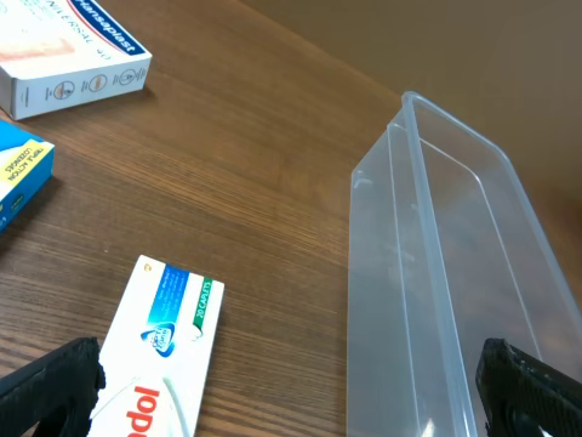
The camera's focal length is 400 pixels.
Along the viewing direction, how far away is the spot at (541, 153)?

Approximately 26.8in.

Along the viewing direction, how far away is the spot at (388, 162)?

Approximately 13.2in.

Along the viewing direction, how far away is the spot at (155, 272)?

Approximately 8.4in.

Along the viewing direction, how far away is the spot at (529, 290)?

Approximately 11.9in.

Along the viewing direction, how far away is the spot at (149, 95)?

Approximately 13.0in.

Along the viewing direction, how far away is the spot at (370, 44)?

Approximately 22.3in.

